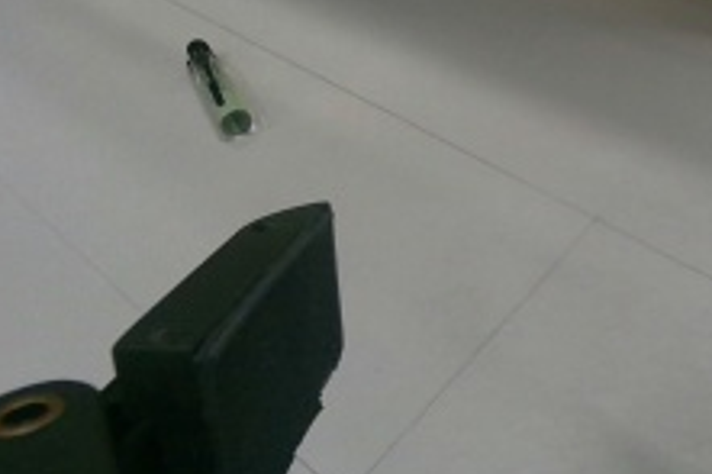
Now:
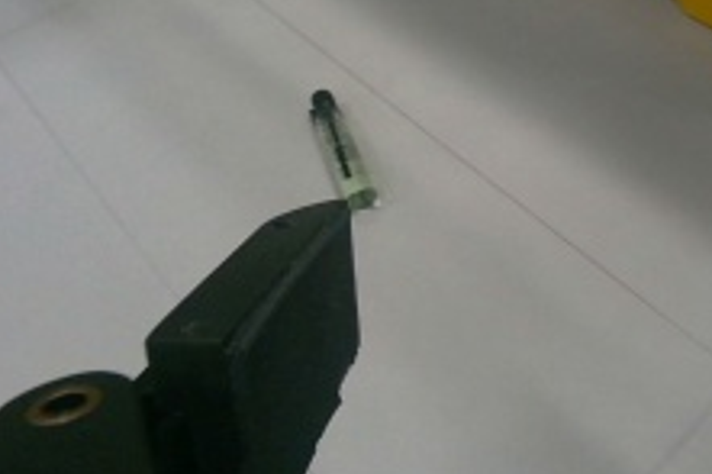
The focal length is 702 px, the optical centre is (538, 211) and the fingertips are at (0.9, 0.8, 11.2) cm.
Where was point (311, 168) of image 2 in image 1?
[192, 110]
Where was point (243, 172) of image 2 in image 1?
[123, 121]
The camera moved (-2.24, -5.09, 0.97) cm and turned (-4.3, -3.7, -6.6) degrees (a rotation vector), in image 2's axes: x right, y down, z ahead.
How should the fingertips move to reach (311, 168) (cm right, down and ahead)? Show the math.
Same point in image 1: (192, 110)
Lens distortion: small
With the camera's turn undone = (192, 110) rotated by (4.3, 3.7, 6.6) degrees = (258, 23)
Parallax in y = 23 - 168 = -145 px
Pixels from centre = 23 - 211 = -188 px
Depth = (focal length × move down - pixels from centre × move ahead) / parallax = (702 × (-5.09) - (-188) × 0.97) / (-145) = (-3573.18 - (-182.36)) / (-145) = -3390.82 / (-145) = 23.4 cm
Right of the camera = (x - centre x) × depth / focal length = (311 - 538) × 23.4 / 702 = -7.6 cm
Down from the camera = (y - centre y) × depth / focal length = (168 - 211) × 23.4 / 702 = -1.4 cm
Offset = (right, down, depth) - fingertips = (-7.6, -1.4, 23.4) - (0.9, 0.8, 11.2) = (-8.5, -2.2, 12.2) cm
Between the fingers? no
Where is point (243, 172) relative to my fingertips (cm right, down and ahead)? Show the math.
Same point in image 1: (123, 121)
Lens distortion: small
With the camera's turn undone = (123, 121) rotated by (4.3, 3.7, 6.6) degrees = (192, 27)
Parallax in y = 27 - 172 = -145 px
Pixels from centre = 27 - 211 = -184 px
Depth = (focal length × move down - pixels from centre × move ahead) / parallax = (702 × (-5.09) - (-184) × 0.97) / (-145) = (-3573.18 - (-178.48)) / (-145) = -3394.7 / (-145) = 23.4 cm
Right of the camera = (x - centre x) × depth / focal length = (243 - 538) × 23.4 / 702 = -9.8 cm
Down from the camera = (y - centre y) × depth / focal length = (172 - 211) × 23.4 / 702 = -1.3 cm
Offset = (right, down, depth) - fingertips = (-9.8, -1.3, 23.4) - (0.9, 0.8, 11.2) = (-10.7, -2.1, 12.2) cm
Between the fingers? no
